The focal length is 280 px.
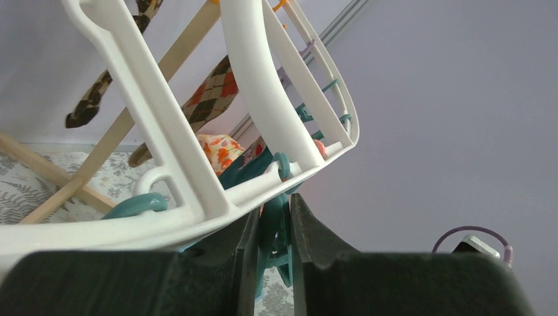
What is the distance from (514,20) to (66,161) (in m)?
1.059

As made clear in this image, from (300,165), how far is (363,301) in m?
0.115

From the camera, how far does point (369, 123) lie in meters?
0.838

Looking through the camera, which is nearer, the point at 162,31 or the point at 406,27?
the point at 162,31

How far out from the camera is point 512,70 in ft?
2.275

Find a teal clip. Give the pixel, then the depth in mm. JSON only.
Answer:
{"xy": [276, 227], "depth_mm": 123}

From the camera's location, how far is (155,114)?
0.111 m

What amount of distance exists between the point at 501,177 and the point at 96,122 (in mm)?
944

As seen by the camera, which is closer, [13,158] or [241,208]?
[241,208]

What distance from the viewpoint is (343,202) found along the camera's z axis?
0.871m

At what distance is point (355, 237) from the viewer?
858 mm

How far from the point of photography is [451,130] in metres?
0.748

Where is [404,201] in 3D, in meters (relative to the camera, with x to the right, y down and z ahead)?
(0.351, 0.115, 0.798)

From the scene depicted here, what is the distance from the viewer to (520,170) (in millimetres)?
682

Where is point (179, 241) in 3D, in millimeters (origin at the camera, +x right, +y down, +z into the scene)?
(-31, 25, 87)

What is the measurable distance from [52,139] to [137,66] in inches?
21.76

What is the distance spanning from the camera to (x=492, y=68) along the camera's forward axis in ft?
2.334

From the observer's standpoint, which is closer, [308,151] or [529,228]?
[308,151]
